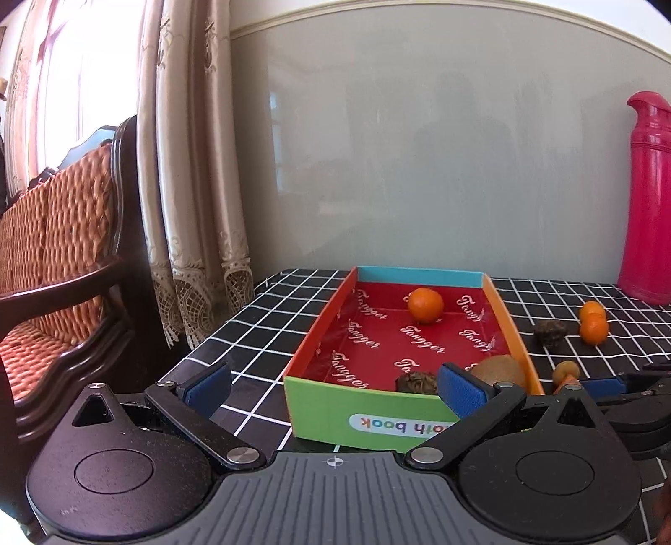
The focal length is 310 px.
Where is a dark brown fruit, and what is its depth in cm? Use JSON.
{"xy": [548, 332], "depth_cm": 28.5}
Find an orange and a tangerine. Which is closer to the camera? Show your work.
Orange: pixel (425, 303), depth ≈ 35.0 cm
Tangerine: pixel (592, 307), depth ≈ 30.3 cm
Depths: 30.3 < 35.0
Answer: tangerine
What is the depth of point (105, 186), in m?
0.546
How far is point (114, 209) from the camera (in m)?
0.564
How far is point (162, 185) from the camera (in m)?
0.487
